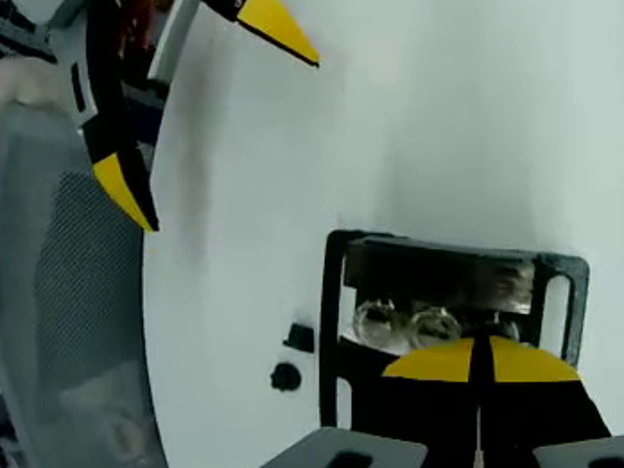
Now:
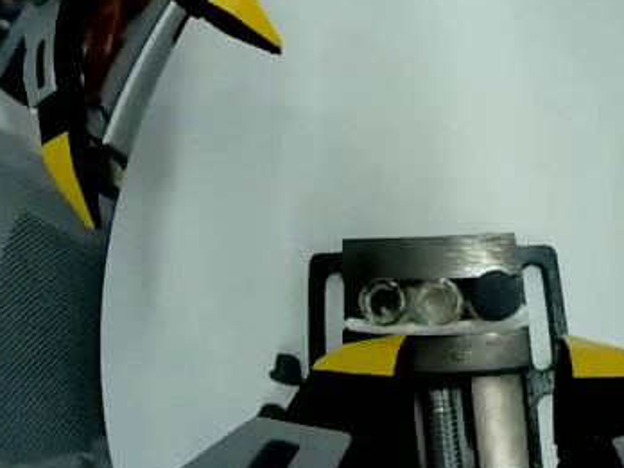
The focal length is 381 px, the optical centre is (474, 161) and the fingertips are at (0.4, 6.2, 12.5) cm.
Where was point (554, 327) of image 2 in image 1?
[568, 343]
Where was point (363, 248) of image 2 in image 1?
[373, 260]
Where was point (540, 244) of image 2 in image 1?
[574, 255]
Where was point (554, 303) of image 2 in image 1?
[573, 323]
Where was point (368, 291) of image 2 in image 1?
[364, 309]
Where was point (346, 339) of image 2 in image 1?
[343, 343]
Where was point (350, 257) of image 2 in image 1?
[356, 270]
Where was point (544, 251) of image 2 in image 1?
[576, 265]
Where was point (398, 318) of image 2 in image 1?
[388, 339]
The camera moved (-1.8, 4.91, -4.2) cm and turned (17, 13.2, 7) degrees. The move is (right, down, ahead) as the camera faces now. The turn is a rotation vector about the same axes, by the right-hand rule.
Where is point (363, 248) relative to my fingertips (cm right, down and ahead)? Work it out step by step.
Same point in image 1: (373, 260)
Lens distortion: small
Corrected for the turn = (373, 260) rotated by (-17, -13.2, -7) degrees = (271, 435)
Parallax in y = 435 - 248 = 187 px
Pixels from centre = 435 - 161 = 274 px
Depth = (focal length * move down - pixels from centre * move ahead) / parallax = (381 * 4.91 - 274 * (-4.2)) / 187 = (1870.71 - (-1150.8)) / 187 = 3021.51 / 187 = 16.2 cm
Right of the camera: about -5.0 cm
Down from the camera: about 3.9 cm
Offset = (right, down, depth) - fingertips = (-5.0, 3.9, 16.2) - (0.4, 6.2, 12.5) = (-5.4, -2.3, 3.7) cm
Between the fingers? no
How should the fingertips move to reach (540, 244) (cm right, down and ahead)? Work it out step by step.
Same point in image 1: (574, 255)
Lens distortion: small
Corrected for the turn = (574, 255) rotated by (-17, -13.2, -7) degrees = (509, 373)
Parallax in y = 373 - 244 = 129 px
Pixels from centre = 373 - 161 = 212 px
Depth = (focal length * move down - pixels from centre * move ahead) / parallax = (381 * 4.91 - 212 * (-4.2)) / 129 = (1870.71 - (-890.4)) / 129 = 2761.11 / 129 = 21.4 cm
Right of the camera: about 3.8 cm
Down from the camera: about 4.8 cm
Offset = (right, down, depth) - fingertips = (3.8, 4.8, 21.4) - (0.4, 6.2, 12.5) = (3.4, -1.4, 8.9) cm
Between the fingers? no
